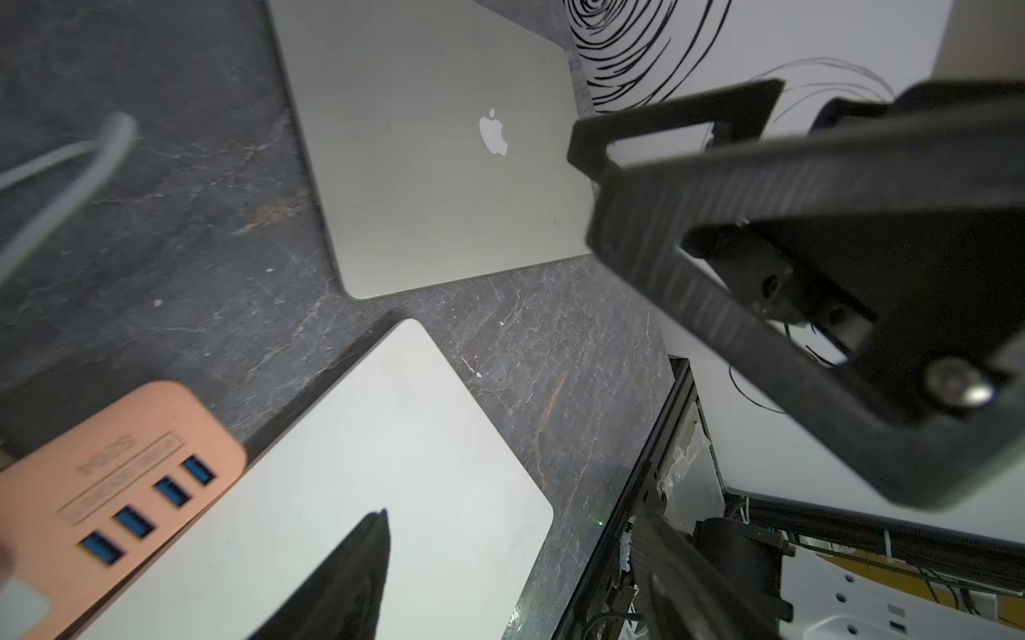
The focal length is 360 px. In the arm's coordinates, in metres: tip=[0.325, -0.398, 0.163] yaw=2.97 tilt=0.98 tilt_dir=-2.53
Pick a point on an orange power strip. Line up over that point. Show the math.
Orange power strip: pixel (97, 498)
Where the gripper would land: (318, 456)
Gap right in the image ≈ -0.077 m
Gap up in the image ≈ -0.001 m
Image right, in the arm's axes = (cos(yaw), sin(yaw)) = (cos(2.97), sin(2.97)) = (-0.985, 0.171)
Image up, in the arm's axes = (-sin(yaw), cos(yaw)) = (-0.171, -0.985)
Move = gap right · image right + gap up · image up = -0.077 · (-0.985, 0.171) + (-0.001) · (-0.171, -0.985) = (0.076, -0.012) m
New position = tip + move = (0.325, -0.398) + (0.076, -0.012) = (0.401, -0.410) m
Distance to move = √(0.076² + (-0.012)²) = 0.077 m
Already lined up (within 0.02 m)? 0.077 ≥ 0.02, so no
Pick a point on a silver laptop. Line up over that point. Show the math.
Silver laptop: pixel (432, 94)
Where the gripper would land: (318, 456)
Gap right in the image ≈ 0.059 m
Gap up in the image ≈ 0.230 m
Image right, in the arm's axes = (cos(yaw), sin(yaw)) = (cos(2.97), sin(2.97)) = (-0.985, 0.171)
Image up, in the arm's axes = (-sin(yaw), cos(yaw)) = (-0.171, -0.985)
Move = gap right · image right + gap up · image up = 0.059 · (-0.985, 0.171) + 0.230 · (-0.171, -0.985) = (-0.097, -0.216) m
New position = tip + move = (0.325, -0.398) + (-0.097, -0.216) = (0.228, -0.614) m
Distance to move = √((-0.097)² + (-0.216)²) = 0.237 m
Already lined up (within 0.02 m)? 0.237 ≥ 0.02, so no
